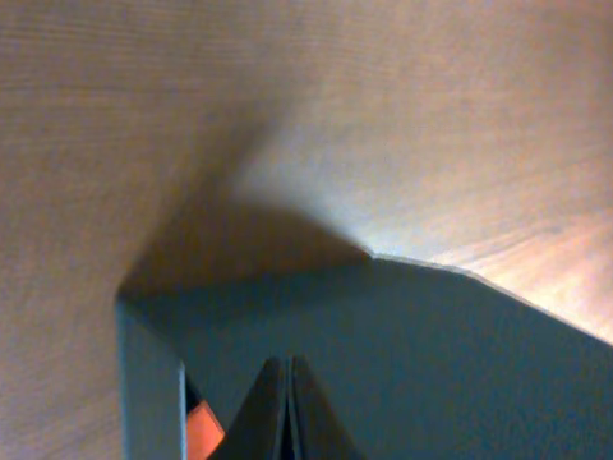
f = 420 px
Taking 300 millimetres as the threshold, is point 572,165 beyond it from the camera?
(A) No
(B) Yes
B
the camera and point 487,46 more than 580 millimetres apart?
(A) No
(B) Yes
A
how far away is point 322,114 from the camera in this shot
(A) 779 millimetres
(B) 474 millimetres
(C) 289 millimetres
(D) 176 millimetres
C
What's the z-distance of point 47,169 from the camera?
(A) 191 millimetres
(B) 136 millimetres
A
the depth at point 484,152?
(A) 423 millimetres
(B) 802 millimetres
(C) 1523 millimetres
A
